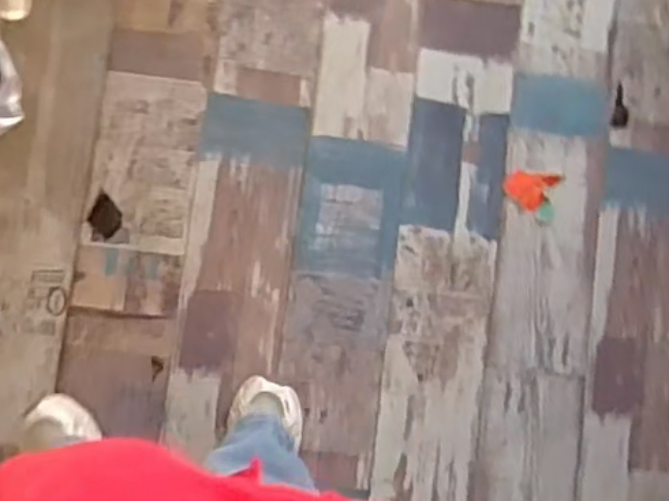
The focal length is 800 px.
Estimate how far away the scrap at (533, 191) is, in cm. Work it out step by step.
Edges: (504, 181), (562, 181)
Physical size ≈ 9.8 cm
Apparent size = 562 - 504 = 58 px
Depth = focal length · physical size / apparent size = 800 · 9.8 / 58 = 135.2 cm
